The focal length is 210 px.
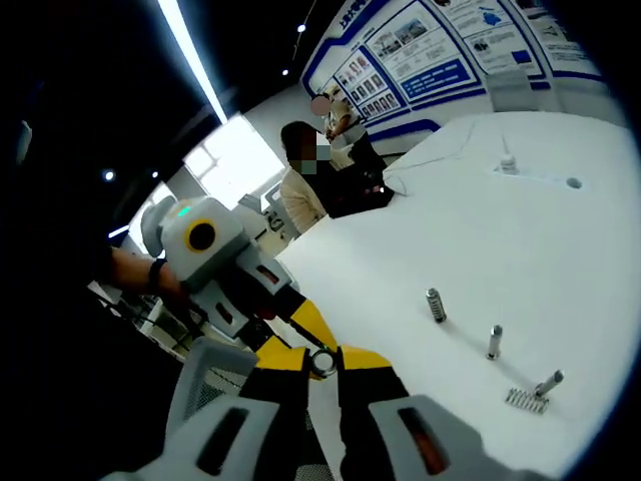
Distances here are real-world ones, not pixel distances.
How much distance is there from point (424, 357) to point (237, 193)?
4555 millimetres

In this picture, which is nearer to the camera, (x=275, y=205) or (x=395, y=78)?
(x=275, y=205)

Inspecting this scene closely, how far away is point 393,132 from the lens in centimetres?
292.0

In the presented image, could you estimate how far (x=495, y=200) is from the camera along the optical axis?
11.56 inches

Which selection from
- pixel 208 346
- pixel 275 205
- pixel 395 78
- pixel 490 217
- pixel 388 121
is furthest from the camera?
pixel 388 121

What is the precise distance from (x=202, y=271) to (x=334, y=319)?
247mm

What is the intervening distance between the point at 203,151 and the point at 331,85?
2.93 meters

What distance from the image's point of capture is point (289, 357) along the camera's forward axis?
3.55 inches

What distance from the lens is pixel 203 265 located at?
15.2 cm

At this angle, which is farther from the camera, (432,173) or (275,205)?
(275,205)

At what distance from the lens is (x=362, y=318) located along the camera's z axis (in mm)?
311

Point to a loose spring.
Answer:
(522, 401)

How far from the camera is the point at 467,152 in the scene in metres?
0.48

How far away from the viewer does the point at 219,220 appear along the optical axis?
0.494 ft

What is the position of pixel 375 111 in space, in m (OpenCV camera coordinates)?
(0.826, -2.221, 2.833)

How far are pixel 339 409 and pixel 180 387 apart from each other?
207 mm

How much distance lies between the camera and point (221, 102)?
3.16 meters

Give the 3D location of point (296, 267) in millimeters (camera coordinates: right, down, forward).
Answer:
(-76, 52, 586)
